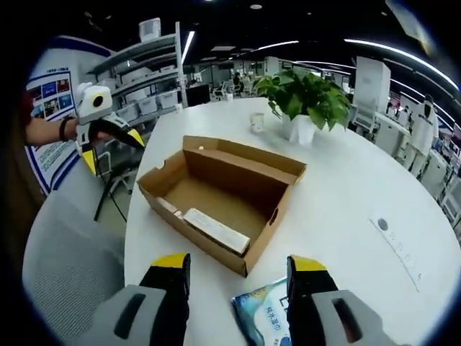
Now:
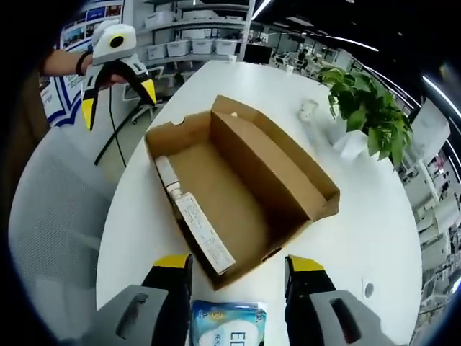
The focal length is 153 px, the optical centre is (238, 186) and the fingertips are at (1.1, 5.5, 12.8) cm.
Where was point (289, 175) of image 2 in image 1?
[262, 169]
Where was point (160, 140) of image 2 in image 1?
[153, 184]
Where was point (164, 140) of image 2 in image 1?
[156, 183]
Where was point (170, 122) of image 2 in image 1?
[155, 168]
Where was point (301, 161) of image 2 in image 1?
[269, 160]
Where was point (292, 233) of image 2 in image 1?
[281, 200]
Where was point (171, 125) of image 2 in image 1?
[156, 169]
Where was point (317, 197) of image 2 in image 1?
[290, 176]
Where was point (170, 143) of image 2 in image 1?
[161, 185]
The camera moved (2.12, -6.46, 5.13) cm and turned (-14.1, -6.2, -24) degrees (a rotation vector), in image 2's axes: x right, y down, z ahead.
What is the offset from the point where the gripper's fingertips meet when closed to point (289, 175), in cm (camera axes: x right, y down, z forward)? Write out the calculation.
In image 1: (262, 169)
Lens distortion: small
Corrected for the turn = (262, 169) rotated by (14.1, 6.2, 24) degrees = (294, 145)
Disparity in y = 145 - 175 = -30 px
Pixels from centre = 145 - 186 = -41 px
Depth = (focal length * move down - pixels from centre * move ahead) / disparity = (153 * (-6.46) - (-41) * 5.13) / (-30) = (-988.38 - (-210.33)) / (-30) = -778.05 / (-30) = 25.9 cm
Right of the camera: about 9.1 cm
Down from the camera: about -1.9 cm
From the fingertips = (right, down, depth) - fingertips = (9.1, -1.9, 25.9) - (1.1, 5.5, 12.8) = (8.0, -7.4, 13.1) cm
Between the fingers? no
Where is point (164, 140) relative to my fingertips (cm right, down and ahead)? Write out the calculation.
In image 1: (156, 183)
Lens distortion: too large to triangulate
Depth by eye: about 27.7 cm
Right of the camera: about -15.2 cm
Down from the camera: about -9.5 cm
From the fingertips = (right, down, depth) - fingertips = (-15.2, -9.5, 27.7) - (1.1, 5.5, 12.8) = (-16.3, -15.0, 14.9) cm
Between the fingers? no
